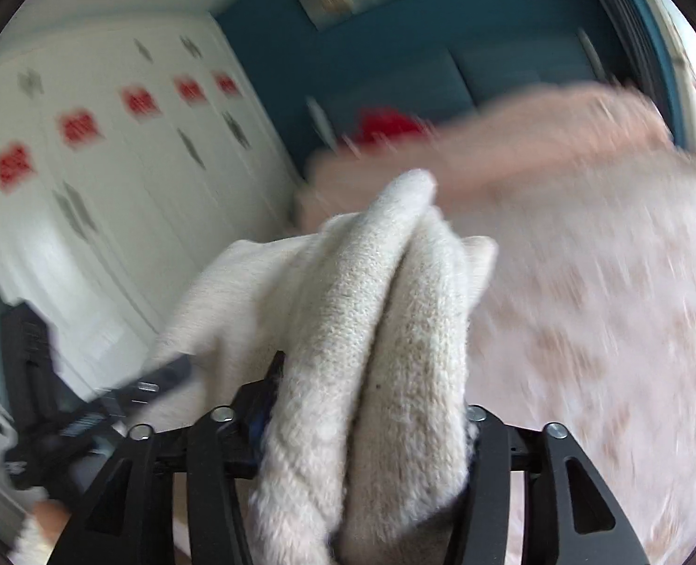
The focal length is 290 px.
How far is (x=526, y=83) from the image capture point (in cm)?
110.9

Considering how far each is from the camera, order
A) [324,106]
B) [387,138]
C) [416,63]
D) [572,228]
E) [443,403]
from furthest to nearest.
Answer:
1. [324,106]
2. [416,63]
3. [387,138]
4. [572,228]
5. [443,403]

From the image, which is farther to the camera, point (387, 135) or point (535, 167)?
point (387, 135)

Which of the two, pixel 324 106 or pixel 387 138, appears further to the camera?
pixel 324 106

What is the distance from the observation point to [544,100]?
0.76 m

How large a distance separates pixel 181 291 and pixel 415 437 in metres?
1.42

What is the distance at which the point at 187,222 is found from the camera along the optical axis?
129.9 cm

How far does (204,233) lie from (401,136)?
107.6 cm

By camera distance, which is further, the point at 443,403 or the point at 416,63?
the point at 416,63

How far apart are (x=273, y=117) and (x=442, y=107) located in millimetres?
1237

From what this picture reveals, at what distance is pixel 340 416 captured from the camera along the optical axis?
0.254 feet

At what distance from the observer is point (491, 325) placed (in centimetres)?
40.4

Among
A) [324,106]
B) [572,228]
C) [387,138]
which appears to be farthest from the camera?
[324,106]

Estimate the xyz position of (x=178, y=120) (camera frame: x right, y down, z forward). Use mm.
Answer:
(-947, -918, 1241)

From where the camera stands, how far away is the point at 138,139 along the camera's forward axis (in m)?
1.03

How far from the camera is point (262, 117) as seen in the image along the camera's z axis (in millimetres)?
1864

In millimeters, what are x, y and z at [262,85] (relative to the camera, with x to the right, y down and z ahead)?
(-633, -1476, 1739)

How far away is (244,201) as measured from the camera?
1.67m

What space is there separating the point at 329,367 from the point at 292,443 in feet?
0.08

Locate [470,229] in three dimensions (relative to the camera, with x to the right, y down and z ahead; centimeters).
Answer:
(28.6, -12.3, 62.9)

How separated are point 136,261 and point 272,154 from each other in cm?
128.7

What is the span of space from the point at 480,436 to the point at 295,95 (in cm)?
217.0

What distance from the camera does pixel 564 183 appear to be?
23.94 inches
